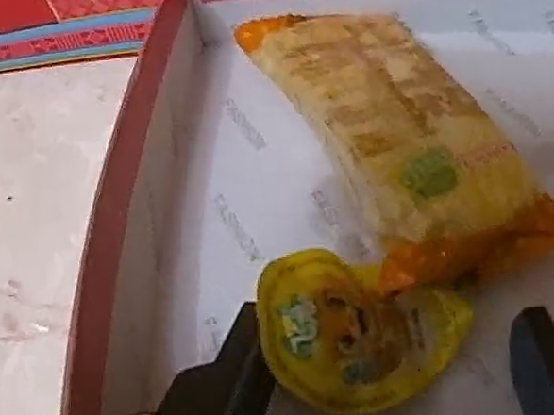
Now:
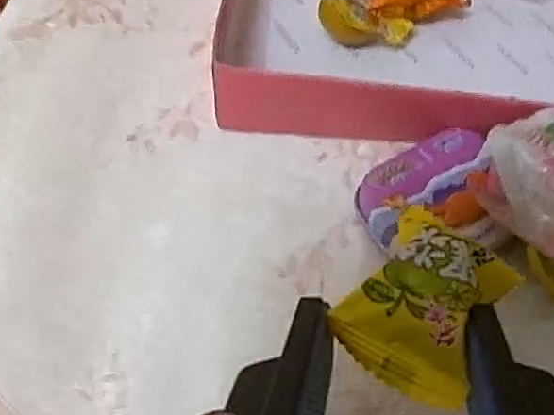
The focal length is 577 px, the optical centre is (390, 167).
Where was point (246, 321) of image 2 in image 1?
out of view
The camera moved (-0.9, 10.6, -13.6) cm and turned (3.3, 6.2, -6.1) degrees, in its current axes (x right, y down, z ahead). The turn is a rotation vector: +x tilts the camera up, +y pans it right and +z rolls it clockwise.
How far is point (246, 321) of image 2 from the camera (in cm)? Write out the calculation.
Match in image 1: out of view, so can't triangulate
Depth ≈ 17.1 cm
